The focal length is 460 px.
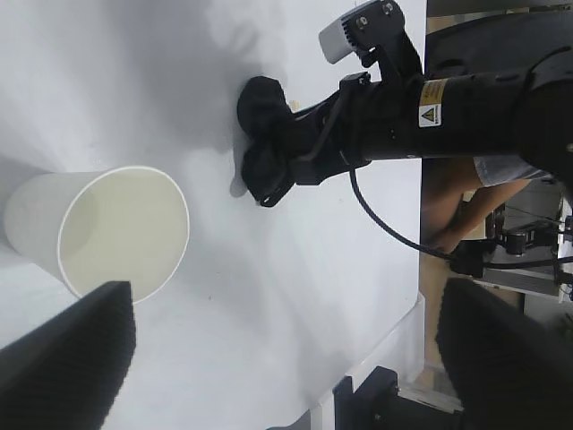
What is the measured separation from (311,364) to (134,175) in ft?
1.295

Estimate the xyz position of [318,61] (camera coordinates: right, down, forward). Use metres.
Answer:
(0.030, -0.151, 0.478)

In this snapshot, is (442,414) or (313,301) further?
(442,414)

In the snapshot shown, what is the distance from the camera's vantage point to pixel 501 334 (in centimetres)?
8.5

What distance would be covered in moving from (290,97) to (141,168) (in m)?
0.252

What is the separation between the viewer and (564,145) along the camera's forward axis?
0.781 ft

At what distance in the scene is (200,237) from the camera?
14.39 inches

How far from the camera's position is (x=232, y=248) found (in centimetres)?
39.8

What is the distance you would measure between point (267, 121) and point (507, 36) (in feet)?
2.147

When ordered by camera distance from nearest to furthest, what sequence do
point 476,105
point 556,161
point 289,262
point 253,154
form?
point 556,161, point 476,105, point 253,154, point 289,262

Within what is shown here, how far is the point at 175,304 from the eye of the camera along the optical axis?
35.2 centimetres

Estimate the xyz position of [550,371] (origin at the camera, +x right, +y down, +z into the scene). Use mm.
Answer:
(42, 27, 72)

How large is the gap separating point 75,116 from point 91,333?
8.54 inches

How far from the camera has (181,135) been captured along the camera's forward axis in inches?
13.29

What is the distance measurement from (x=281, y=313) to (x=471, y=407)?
15.38 inches

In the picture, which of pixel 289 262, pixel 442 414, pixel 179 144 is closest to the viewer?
pixel 179 144

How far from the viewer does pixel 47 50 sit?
0.252 meters

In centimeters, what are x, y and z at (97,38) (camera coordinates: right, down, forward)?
(-11.9, -10.1, 27.5)

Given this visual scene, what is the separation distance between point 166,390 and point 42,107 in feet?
0.763

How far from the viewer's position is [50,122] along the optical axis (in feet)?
0.848

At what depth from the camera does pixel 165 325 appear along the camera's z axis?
34.5cm

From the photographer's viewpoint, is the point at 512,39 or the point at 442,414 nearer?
the point at 442,414

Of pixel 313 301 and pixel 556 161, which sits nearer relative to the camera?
pixel 556 161
